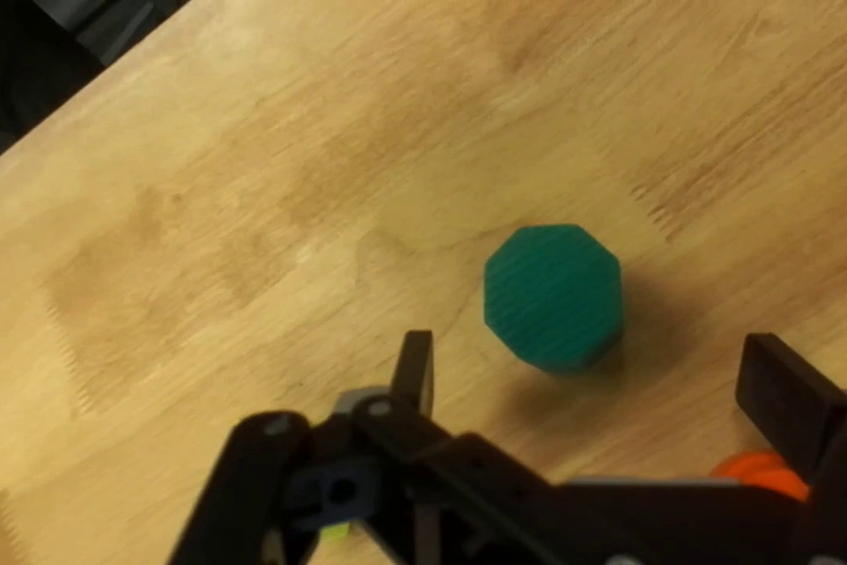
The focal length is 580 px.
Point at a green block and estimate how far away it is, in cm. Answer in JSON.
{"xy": [554, 297], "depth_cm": 15.9}
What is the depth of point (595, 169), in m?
0.198
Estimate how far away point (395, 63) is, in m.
0.229
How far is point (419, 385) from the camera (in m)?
0.127
